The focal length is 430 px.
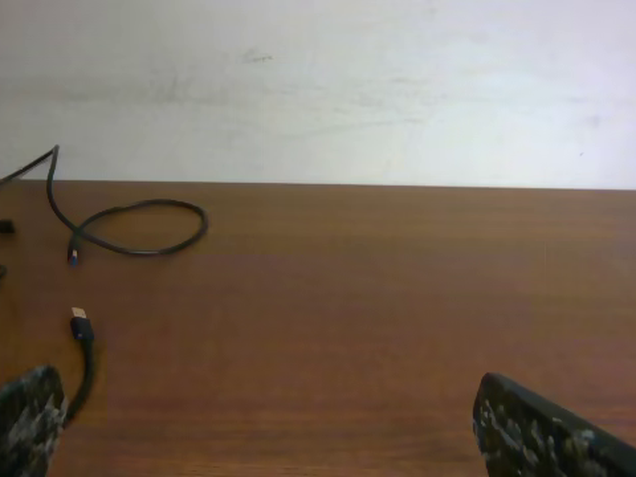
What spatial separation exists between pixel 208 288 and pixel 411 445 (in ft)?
0.736

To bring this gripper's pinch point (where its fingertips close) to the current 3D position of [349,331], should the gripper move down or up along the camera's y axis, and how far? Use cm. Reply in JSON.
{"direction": "down", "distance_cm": 4.5}

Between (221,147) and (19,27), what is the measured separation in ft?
0.973

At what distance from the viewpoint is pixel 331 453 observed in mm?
269

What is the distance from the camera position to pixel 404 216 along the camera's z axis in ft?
1.824

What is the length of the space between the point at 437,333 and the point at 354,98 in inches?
13.40

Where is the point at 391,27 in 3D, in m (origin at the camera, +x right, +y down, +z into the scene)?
(0.089, -0.260, 0.537)

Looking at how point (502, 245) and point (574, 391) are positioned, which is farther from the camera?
point (502, 245)

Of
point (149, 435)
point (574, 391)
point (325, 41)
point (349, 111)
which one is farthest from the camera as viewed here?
point (349, 111)

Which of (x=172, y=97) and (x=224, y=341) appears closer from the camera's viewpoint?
(x=224, y=341)

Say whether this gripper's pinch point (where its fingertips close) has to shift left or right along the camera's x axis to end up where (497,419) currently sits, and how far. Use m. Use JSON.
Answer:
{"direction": "right", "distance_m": 0.047}

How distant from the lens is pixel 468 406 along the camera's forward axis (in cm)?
30.8

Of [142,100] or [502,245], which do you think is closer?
[502,245]

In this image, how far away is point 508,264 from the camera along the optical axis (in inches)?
18.54

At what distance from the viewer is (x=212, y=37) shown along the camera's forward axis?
0.532 metres

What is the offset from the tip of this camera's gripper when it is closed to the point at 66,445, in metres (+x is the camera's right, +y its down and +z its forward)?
(-0.149, 0.098, 0.162)

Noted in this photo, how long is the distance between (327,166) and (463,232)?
21.0 centimetres

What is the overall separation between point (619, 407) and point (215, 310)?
0.312m

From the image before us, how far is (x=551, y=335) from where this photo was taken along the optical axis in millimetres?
375

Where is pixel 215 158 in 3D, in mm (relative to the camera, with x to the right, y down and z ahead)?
(-149, -116, 611)

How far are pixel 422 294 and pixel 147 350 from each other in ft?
0.822

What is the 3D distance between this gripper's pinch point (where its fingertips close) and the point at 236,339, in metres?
0.266

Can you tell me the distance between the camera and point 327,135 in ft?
1.977

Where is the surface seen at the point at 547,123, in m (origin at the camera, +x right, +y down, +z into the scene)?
(0.308, -0.154, 0.607)

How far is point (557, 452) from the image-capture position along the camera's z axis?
0.075 metres

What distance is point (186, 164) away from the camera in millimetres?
614

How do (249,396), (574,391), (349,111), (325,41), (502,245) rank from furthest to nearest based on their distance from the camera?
1. (349,111)
2. (325,41)
3. (502,245)
4. (574,391)
5. (249,396)
